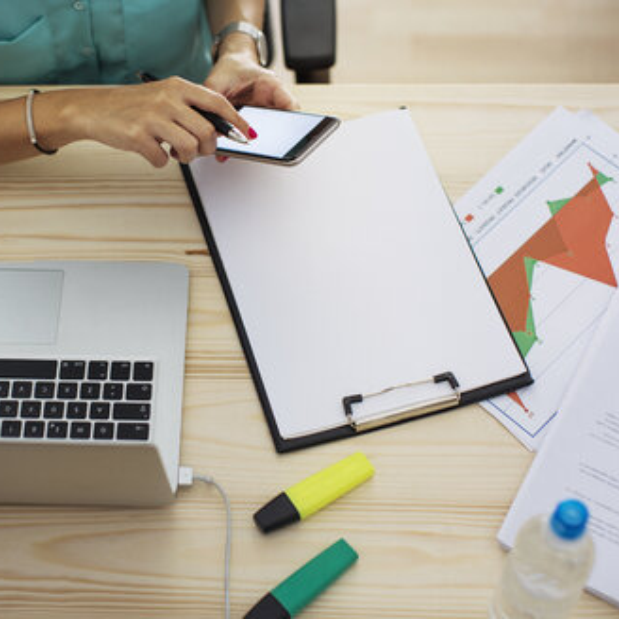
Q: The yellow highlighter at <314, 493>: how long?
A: about 10.6 cm
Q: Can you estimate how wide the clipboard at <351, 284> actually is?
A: about 22.0 cm
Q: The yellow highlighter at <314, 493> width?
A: about 2.5 cm
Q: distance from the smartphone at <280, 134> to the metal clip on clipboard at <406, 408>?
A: about 27.6 cm
